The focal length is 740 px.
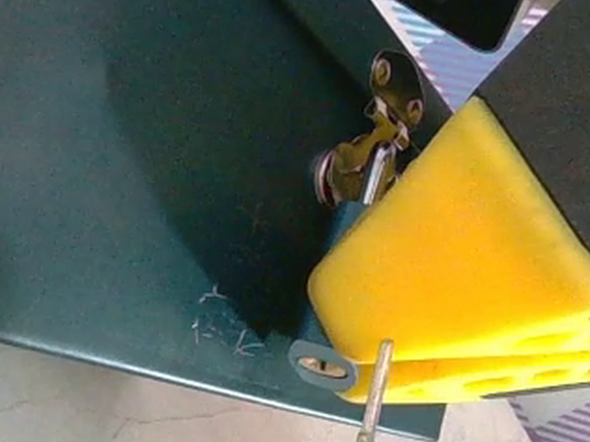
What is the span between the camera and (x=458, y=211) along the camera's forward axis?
0.095m

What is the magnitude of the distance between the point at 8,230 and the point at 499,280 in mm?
58

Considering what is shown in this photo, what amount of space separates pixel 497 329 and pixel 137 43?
5.7 cm

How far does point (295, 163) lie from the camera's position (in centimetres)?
11.7

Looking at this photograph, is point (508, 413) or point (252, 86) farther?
point (508, 413)

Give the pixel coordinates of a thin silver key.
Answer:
(363, 433)

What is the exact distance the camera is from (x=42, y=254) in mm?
84

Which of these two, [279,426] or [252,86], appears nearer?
[252,86]

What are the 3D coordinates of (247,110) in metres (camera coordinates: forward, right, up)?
(0.108, -0.007, 0.016)

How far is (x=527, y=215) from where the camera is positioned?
3.59 inches

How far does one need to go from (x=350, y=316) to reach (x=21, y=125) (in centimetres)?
4.8

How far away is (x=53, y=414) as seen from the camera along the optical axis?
223 millimetres

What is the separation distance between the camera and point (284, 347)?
0.389 feet

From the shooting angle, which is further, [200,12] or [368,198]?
[368,198]

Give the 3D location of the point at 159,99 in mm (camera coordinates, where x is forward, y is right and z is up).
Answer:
(95, -17, 15)

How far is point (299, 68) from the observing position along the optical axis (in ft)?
0.383

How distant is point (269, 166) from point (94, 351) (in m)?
0.039

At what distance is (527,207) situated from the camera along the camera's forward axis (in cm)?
9.1

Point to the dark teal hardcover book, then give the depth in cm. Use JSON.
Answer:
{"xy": [30, 81], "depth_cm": 8.2}
